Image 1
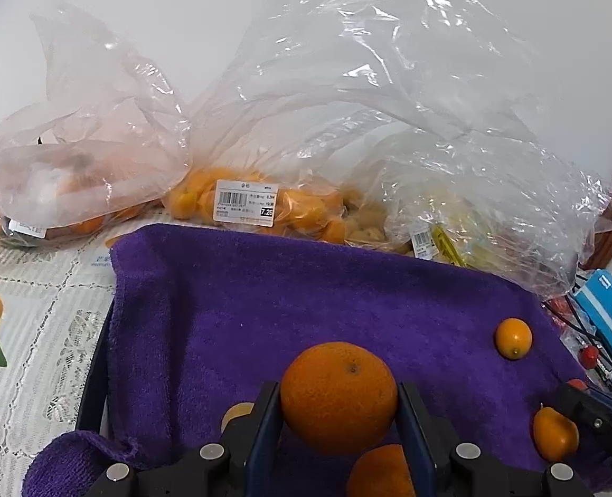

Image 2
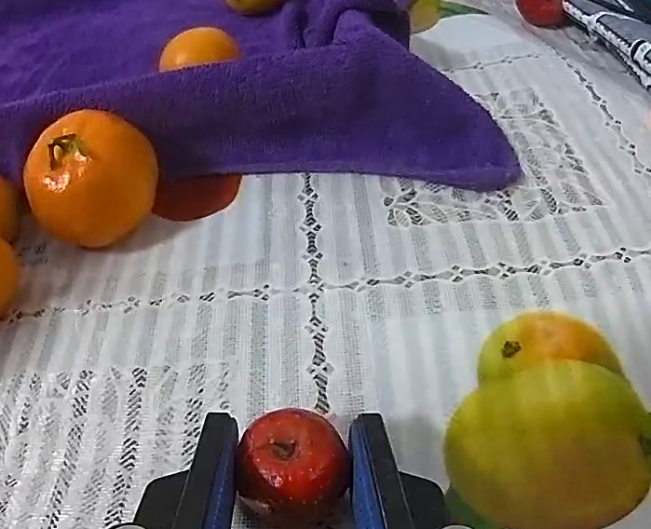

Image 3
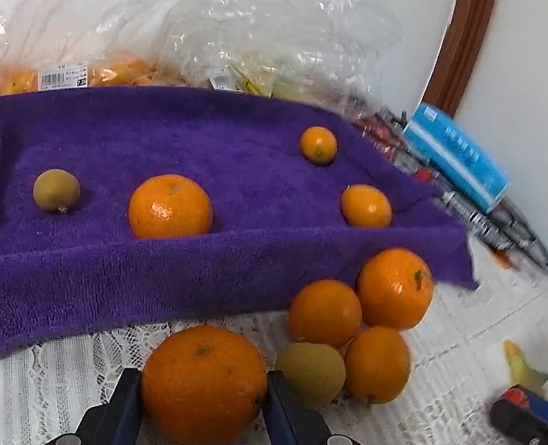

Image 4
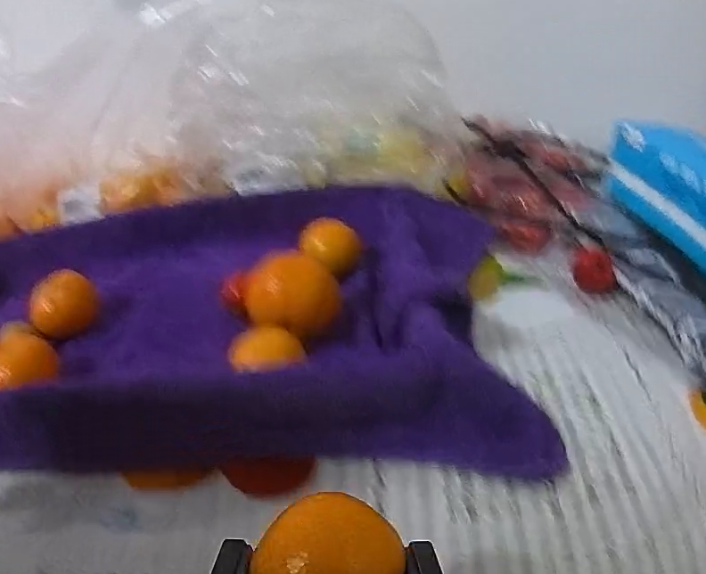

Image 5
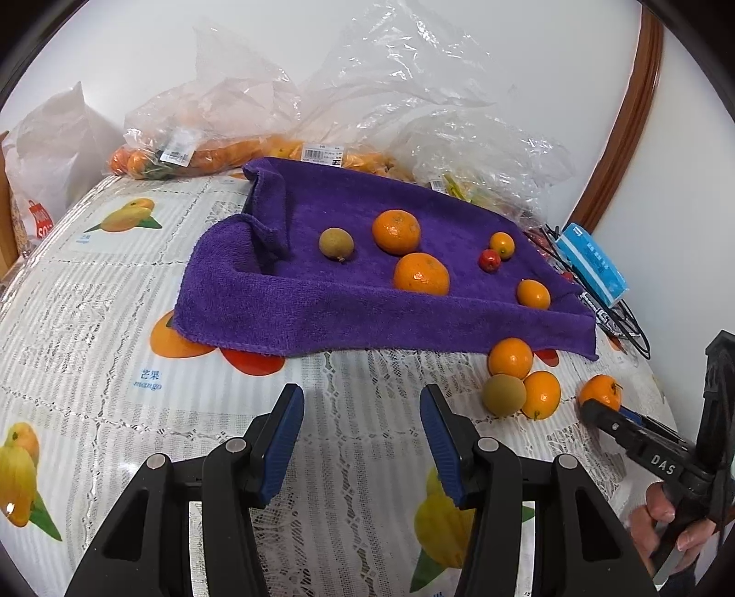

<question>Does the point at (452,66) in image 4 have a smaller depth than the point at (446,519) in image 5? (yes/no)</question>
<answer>no</answer>
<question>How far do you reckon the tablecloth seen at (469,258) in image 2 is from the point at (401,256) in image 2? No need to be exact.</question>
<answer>2 cm</answer>
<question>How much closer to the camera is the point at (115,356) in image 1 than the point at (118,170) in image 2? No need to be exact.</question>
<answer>3 cm</answer>
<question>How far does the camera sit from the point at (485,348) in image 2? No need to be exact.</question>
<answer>14 cm</answer>
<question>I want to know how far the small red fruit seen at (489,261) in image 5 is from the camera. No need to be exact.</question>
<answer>27 cm</answer>
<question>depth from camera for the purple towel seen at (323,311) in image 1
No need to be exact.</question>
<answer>22 cm</answer>
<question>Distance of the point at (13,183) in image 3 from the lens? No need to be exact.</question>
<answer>17 cm</answer>
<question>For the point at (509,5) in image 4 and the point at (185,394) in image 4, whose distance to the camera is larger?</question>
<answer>the point at (509,5) in image 4</answer>
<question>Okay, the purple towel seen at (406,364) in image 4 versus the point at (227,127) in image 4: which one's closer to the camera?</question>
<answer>the purple towel seen at (406,364) in image 4</answer>
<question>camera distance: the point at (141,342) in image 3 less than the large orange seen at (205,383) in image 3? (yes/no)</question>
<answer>no</answer>
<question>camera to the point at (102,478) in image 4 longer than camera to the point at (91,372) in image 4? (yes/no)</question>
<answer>no</answer>
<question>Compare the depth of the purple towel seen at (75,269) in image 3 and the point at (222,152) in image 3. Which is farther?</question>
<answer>the point at (222,152) in image 3</answer>
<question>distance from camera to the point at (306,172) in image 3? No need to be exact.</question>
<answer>28 cm</answer>
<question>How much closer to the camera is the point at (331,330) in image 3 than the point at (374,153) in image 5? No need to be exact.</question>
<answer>20 cm</answer>
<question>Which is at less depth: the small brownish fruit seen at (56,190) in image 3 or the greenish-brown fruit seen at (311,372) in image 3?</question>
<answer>the greenish-brown fruit</answer>
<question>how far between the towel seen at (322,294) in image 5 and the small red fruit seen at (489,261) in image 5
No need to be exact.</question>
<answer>21 cm</answer>
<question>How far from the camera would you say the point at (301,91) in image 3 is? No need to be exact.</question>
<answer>35 cm</answer>
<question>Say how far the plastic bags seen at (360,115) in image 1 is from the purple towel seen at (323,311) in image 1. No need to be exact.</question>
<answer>14 cm</answer>
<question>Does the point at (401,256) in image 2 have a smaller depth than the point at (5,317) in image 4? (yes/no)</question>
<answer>yes</answer>
